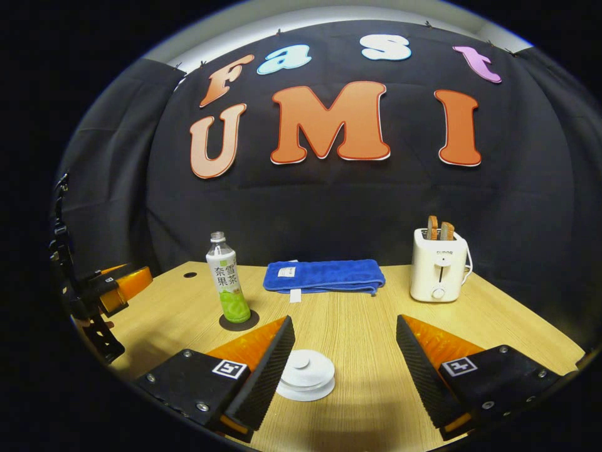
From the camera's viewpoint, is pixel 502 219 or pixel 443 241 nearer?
pixel 443 241

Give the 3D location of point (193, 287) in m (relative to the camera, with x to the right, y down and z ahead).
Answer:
(-0.364, 0.217, 0.570)

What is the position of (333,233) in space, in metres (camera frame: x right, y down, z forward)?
(0.108, 0.027, 0.668)

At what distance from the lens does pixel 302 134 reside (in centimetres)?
60.8

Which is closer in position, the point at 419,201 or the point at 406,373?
the point at 406,373

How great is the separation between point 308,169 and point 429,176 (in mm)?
395

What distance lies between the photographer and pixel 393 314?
14.52 inches

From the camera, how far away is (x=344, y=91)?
0.53m

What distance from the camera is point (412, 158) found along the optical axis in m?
0.53

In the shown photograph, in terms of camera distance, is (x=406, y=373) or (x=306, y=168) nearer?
(x=406, y=373)

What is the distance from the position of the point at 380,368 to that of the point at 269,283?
42.5 centimetres

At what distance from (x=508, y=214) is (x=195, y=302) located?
106.9cm

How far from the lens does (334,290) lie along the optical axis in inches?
21.06

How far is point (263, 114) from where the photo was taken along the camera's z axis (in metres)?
0.62

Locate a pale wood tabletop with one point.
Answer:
(503, 326)

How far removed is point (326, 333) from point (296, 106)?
2.429 ft

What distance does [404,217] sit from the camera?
58.6cm

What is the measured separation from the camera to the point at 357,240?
0.65 m
